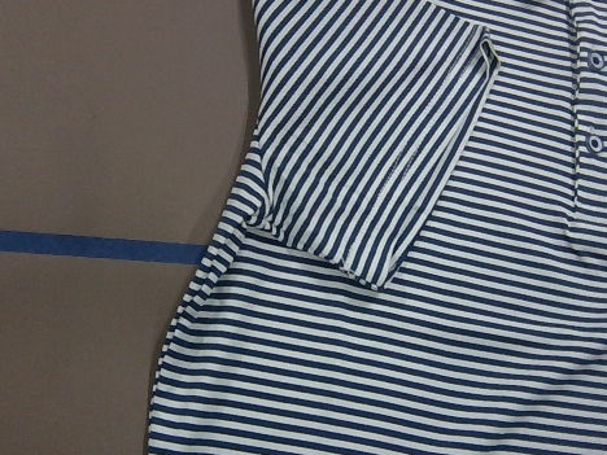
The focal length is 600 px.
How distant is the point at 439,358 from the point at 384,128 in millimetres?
123

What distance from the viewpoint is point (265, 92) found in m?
0.317

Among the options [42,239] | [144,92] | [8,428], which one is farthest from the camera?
[144,92]

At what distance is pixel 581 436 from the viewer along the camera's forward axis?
307 millimetres

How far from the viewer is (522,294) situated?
1.048 feet

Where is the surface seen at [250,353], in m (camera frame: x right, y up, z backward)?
(-0.025, -0.060, -0.285)

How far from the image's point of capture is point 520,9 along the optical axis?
14.48 inches

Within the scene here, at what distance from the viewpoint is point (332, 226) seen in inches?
11.96

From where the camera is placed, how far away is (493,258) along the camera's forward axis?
0.321 metres

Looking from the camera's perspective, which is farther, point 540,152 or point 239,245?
point 540,152

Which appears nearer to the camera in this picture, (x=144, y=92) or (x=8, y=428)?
(x=8, y=428)

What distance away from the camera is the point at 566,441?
1.000 ft

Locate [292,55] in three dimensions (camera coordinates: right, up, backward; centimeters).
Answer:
(-0.6, 9.1, -32.4)

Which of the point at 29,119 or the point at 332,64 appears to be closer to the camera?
the point at 29,119

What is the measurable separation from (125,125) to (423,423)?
208 mm

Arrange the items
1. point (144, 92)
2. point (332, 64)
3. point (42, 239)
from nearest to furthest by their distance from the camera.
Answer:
point (42, 239), point (144, 92), point (332, 64)

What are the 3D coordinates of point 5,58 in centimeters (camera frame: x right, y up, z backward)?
(-14.7, 8.3, -29.5)

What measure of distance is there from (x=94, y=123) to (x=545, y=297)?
0.248 m

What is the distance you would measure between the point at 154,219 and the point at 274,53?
10.9cm

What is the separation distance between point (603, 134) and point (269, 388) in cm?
23.8

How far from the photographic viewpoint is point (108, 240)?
0.934ft

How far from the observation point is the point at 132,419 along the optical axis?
26.8 cm

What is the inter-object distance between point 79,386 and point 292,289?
0.108 m
